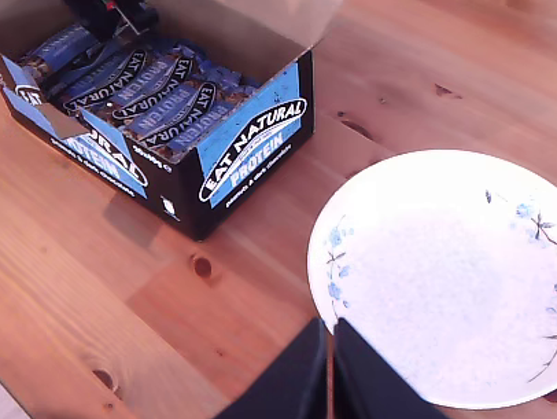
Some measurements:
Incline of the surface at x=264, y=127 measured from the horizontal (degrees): 88
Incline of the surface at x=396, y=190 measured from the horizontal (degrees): 48
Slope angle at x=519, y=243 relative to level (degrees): 10
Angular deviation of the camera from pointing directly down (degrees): 38
